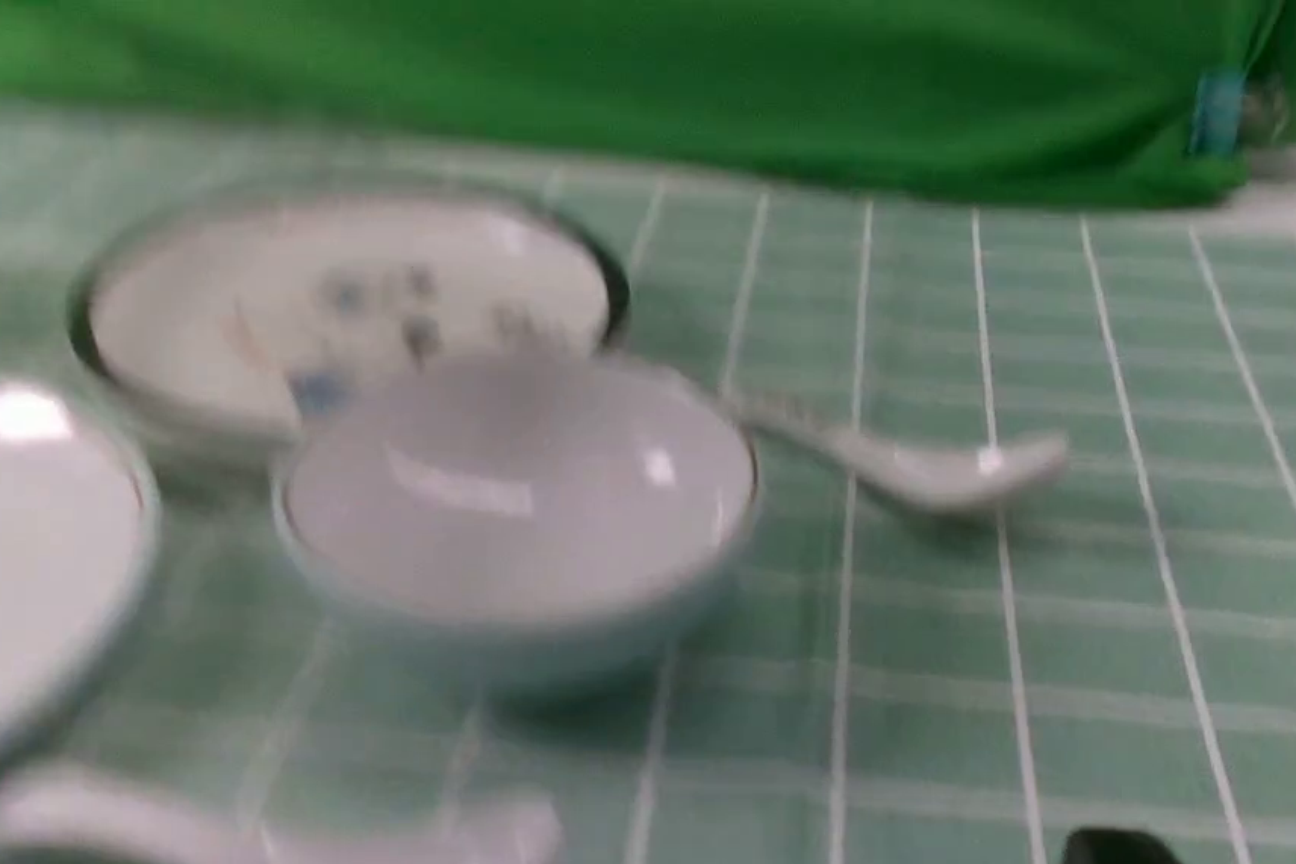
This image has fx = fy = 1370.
Length of the straight line joining the plate @ (261, 300) and the bowl @ (517, 501)?
Answer:
About 171 mm.
will need to grip the bowl @ (517, 501), how wide is it
Answer:
About 121 mm.
How far is the bowl @ (517, 501) from me, looking through this camera?
Answer:
About 423 mm.
Please tell me the depth of the plate @ (261, 300) as seen from the camera.
Answer:
About 522 mm.
